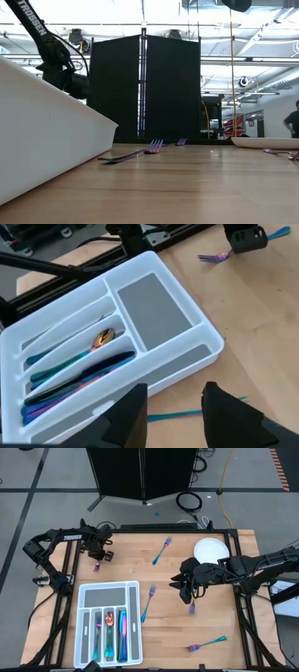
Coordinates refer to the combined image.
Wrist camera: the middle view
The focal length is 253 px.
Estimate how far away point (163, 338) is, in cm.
46.9
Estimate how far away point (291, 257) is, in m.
0.486
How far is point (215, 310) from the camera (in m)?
0.476
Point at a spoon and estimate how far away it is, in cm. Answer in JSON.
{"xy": [101, 338], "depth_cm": 47.9}
